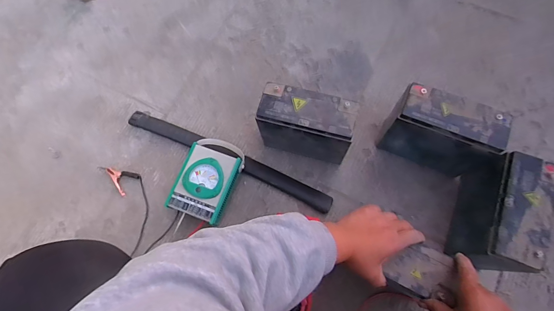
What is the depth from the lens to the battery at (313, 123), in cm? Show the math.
Edges: (256, 110), (352, 134)
True size across the view ≈ 19.3 cm
Size in the image = √((352 - 256)² + (134 - 110)²) = 99 px
Focal length ≈ 320 px
Distance from the camera = focal length · true size / size in the image = 320 · 19.3 / 99 = 62.4 cm
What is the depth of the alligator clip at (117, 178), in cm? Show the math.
Edges: (101, 166), (124, 196)
True size across the view ≈ 8.3 cm
Size in the image = √((124 - 101)² + (196 - 166)²) = 38 px
Distance from the camera = focal length · true size / size in the image = 320 · 8.3 / 38 = 69.9 cm
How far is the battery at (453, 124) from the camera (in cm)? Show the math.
Edges: (392, 110), (503, 151)
True size across the view ≈ 23.1 cm
Size in the image = √((503 - 392)² + (151 - 110)²) = 118 px
Distance from the camera = focal length · true size / size in the image = 320 · 23.1 / 118 = 62.6 cm
